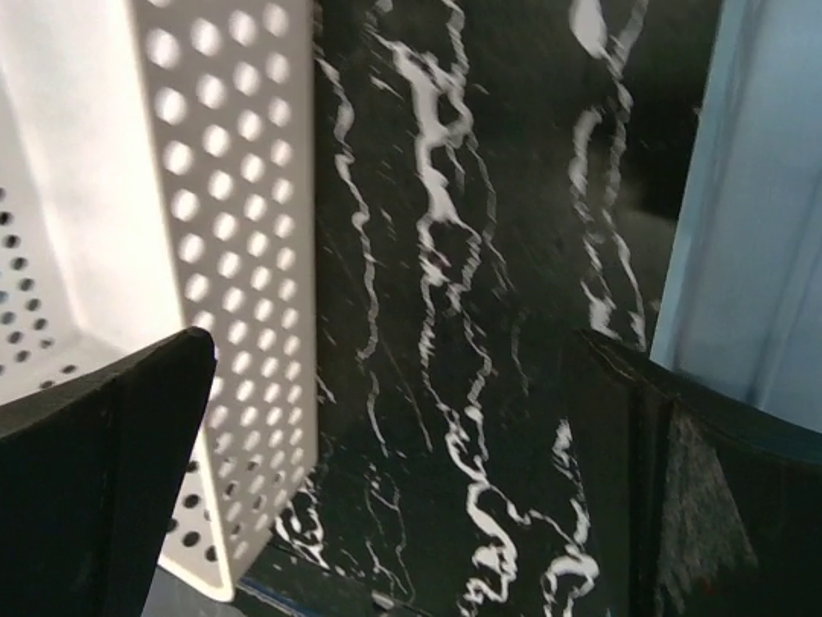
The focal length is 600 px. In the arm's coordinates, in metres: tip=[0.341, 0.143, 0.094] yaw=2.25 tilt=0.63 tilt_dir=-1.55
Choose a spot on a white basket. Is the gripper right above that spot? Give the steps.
White basket: pixel (87, 239)
Going straight down, the gripper lands at: (502, 224)
Offset right in the picture ≈ -0.243 m
Offset up in the picture ≈ -0.064 m
Picture right, in the arm's axes = (cos(yaw), sin(yaw)) = (cos(2.25), sin(2.25)) = (-0.628, 0.778)
Picture up, in the arm's axes = (-sin(yaw), cos(yaw)) = (-0.778, -0.628)
Move = offset right × picture right + offset up × picture up = -0.243 × (-0.628, 0.778) + (-0.064) × (-0.778, -0.628) = (0.202, -0.149) m
New position = tip + move = (0.341, 0.143) + (0.202, -0.149) = (0.543, -0.006) m
Length of the move = √(0.202² + (-0.149)²) = 0.251 m
Lined up (within 0.02 m)? 0.251 ≥ 0.02, so no
